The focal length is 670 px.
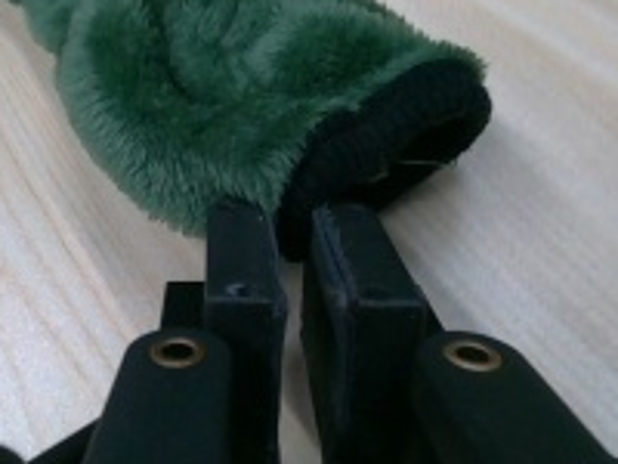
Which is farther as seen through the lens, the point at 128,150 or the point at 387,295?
the point at 128,150

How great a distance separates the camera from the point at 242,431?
2.96 inches

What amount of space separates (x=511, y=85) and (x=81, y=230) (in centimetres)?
9.4

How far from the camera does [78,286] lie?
0.13 m

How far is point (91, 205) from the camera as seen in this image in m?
0.14

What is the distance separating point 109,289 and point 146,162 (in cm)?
4.1

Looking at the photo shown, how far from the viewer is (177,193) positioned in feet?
0.31

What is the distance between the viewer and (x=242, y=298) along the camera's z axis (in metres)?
0.07

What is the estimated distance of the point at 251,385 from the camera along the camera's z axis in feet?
0.24

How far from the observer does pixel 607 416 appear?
0.12 m

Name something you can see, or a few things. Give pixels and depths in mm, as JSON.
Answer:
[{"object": "black cuff", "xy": [400, 143], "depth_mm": 96}]

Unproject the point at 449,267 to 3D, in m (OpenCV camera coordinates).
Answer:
(0.025, 0.006, 0.128)

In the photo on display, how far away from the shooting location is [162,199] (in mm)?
96

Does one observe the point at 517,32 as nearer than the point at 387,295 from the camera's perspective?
No

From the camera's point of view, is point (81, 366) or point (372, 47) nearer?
point (372, 47)

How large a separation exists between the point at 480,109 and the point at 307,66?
0.03 m

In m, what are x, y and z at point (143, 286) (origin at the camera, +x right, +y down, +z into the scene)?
(-0.032, 0.010, 0.127)

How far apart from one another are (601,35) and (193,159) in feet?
0.33
